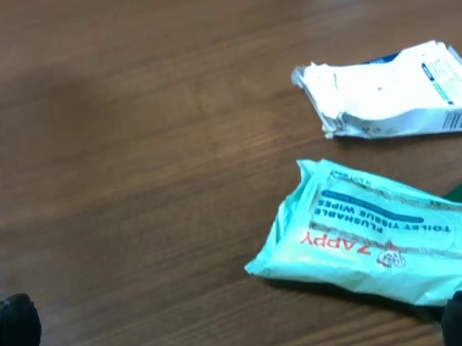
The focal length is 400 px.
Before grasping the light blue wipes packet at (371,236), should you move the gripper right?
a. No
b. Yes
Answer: b
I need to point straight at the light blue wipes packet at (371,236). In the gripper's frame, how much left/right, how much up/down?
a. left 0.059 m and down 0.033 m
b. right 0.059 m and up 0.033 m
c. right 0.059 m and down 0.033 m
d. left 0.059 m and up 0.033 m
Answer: c
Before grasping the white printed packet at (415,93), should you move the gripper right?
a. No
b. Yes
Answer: b
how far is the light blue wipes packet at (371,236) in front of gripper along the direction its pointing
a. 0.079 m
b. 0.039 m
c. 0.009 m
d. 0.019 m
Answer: a
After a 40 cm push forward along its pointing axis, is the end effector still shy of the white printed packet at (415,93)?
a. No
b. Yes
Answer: a
